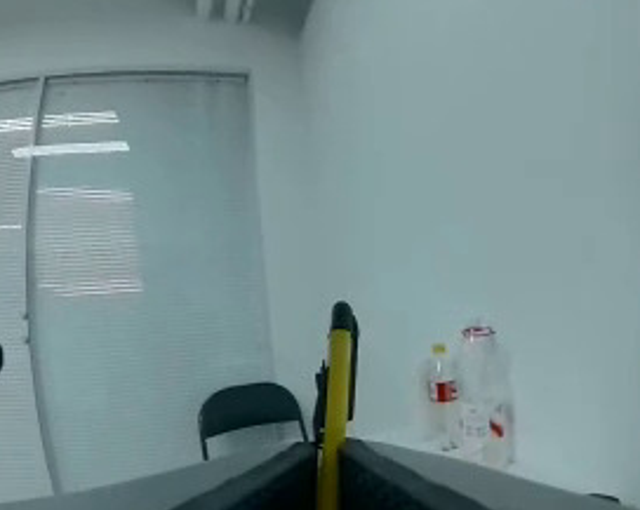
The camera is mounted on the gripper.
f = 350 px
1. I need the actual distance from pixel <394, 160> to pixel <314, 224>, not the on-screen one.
approx. 2.6 ft
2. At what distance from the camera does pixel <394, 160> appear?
approx. 3.3 ft
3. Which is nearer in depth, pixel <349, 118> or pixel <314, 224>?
pixel <349, 118>
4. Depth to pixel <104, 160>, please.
approx. 5.1 ft
